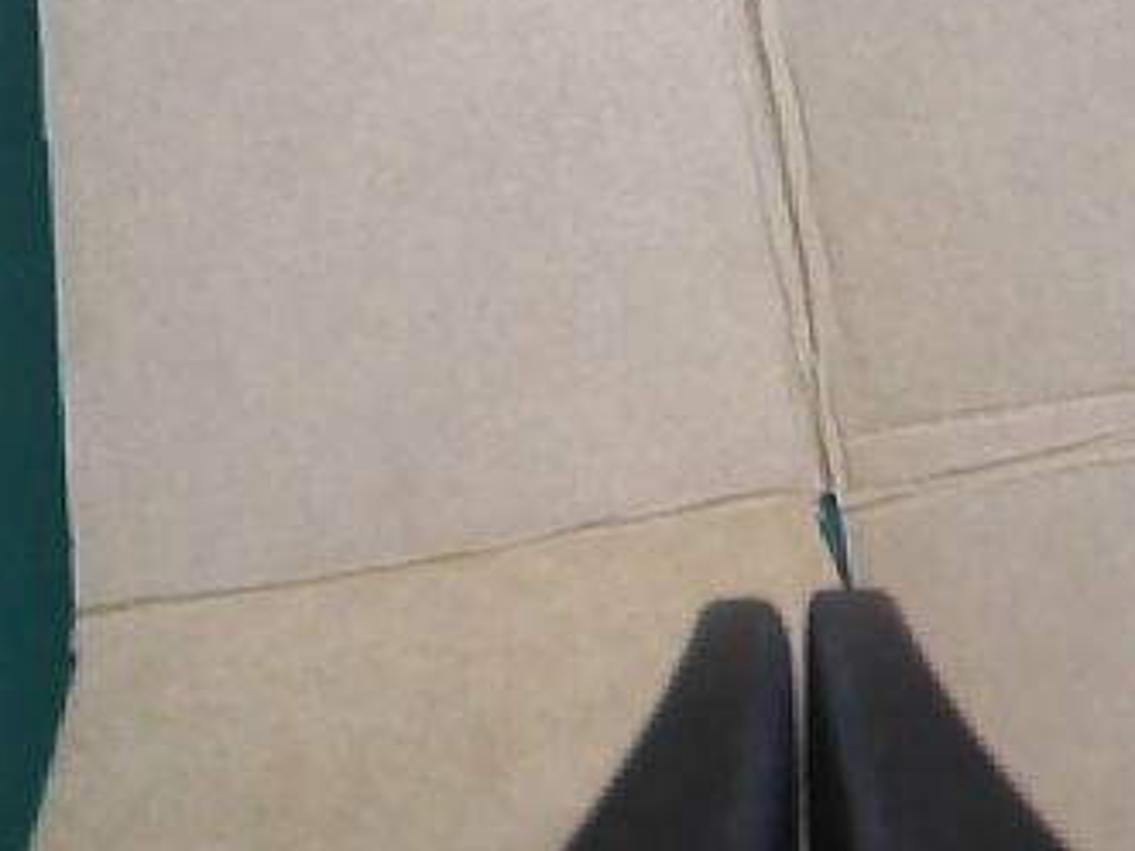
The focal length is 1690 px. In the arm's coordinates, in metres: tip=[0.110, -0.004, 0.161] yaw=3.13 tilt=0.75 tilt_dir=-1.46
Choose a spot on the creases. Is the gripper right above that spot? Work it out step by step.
Creases: pixel (828, 482)
Where the gripper would land: (881, 808)
Error right in the image ≈ -0.005 m
Error up in the image ≈ 0.039 m
Image right, in the arm's axes = (cos(yaw), sin(yaw)) = (cos(3.13), sin(3.13)) = (-1.000, 0.012)
Image up, in the arm's axes = (-sin(yaw), cos(yaw)) = (-0.012, -1.000)
Move = error right × image right + error up × image up = -0.005 × (-1.000, 0.012) + 0.039 × (-0.012, -1.000) = (0.005, -0.039) m
Goal = tip + move = (0.110, -0.004) + (0.005, -0.039) = (0.115, -0.043) m
Distance to move = √(0.005² + (-0.039)²) = 0.039 m
Lined up (within 0.02 m)? 0.039 ≥ 0.02, so no
